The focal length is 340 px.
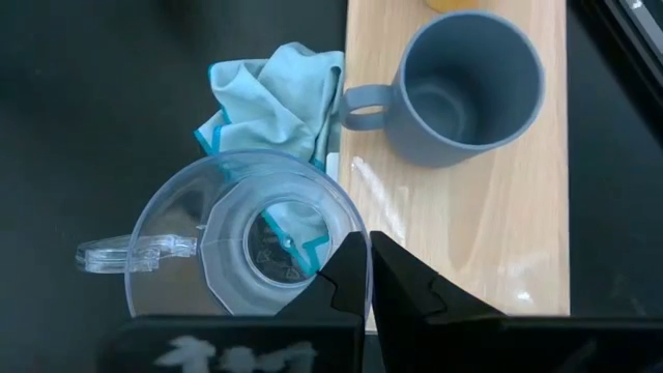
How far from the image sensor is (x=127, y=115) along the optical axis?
323mm

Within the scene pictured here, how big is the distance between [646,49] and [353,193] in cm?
33.6

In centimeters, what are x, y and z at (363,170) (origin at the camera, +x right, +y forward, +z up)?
(2.6, 28.3, 1.4)

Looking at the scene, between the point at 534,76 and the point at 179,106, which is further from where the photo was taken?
the point at 179,106

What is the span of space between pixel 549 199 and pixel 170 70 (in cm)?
37.1

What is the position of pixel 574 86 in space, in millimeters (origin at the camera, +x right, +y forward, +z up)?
(248, 341, 103)

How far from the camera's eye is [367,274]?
7.6 cm

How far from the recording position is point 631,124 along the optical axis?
338 millimetres

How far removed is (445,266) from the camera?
27.6 cm

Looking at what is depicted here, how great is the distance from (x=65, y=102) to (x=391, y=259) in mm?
378

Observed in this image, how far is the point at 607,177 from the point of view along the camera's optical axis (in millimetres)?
331

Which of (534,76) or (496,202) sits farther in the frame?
(496,202)

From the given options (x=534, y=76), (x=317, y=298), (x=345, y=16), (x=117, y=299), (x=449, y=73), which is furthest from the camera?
(x=345, y=16)

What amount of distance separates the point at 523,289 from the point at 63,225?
0.41m

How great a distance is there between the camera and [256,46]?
33.6 cm

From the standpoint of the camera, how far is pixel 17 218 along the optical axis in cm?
30.8

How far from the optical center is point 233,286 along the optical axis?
0.489ft
